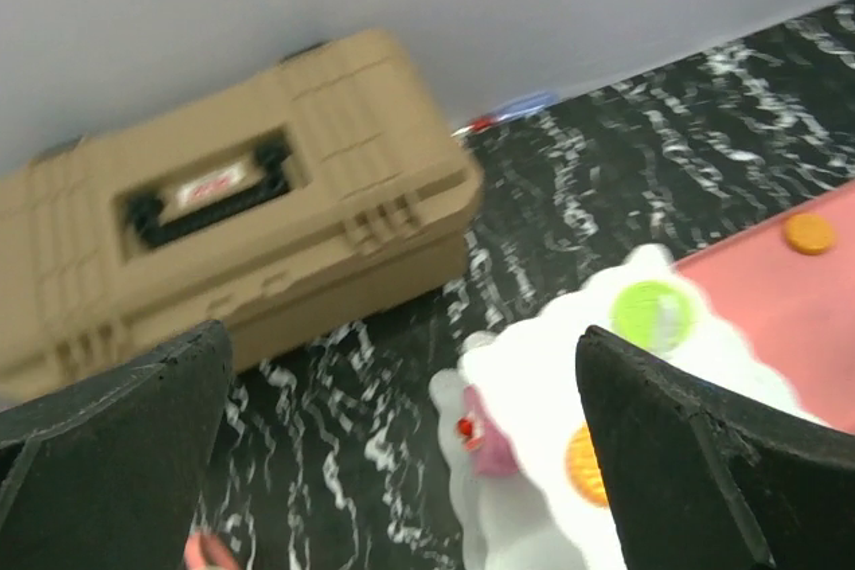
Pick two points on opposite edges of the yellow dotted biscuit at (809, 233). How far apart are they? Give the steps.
Physical size ≈ 5.2 cm
Opposite edges: (784, 233), (835, 233)
Apparent size = 835 − 784 = 51 px
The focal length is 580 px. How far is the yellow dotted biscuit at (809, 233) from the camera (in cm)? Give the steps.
Depth = focal length × physical size / apparent size = 580 × 5.2 / 51 = 59.1 cm
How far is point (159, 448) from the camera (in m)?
0.11
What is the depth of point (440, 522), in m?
0.55
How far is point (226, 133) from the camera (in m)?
0.53
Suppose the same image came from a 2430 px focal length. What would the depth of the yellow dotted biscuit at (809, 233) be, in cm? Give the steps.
Depth = focal length × physical size / apparent size = 2430 × 5.2 / 51 = 247.8 cm
